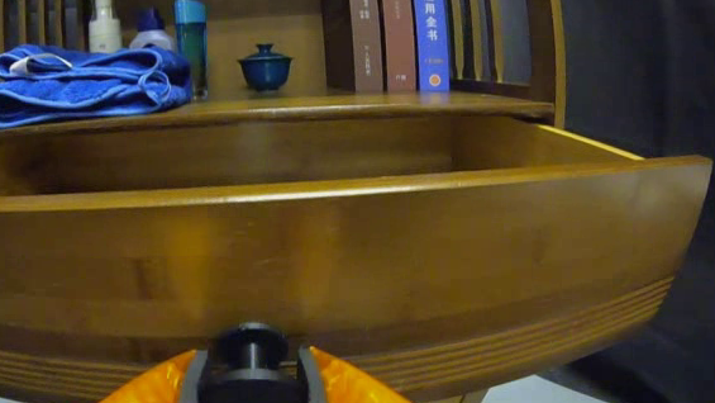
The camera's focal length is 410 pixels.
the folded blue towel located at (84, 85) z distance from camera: 26.4 cm
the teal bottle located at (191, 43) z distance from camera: 43.3 cm
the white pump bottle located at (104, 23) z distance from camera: 40.2 cm
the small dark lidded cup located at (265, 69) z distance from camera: 48.4 cm
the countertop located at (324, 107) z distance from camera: 28.5 cm
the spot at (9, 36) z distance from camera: 31.2 cm
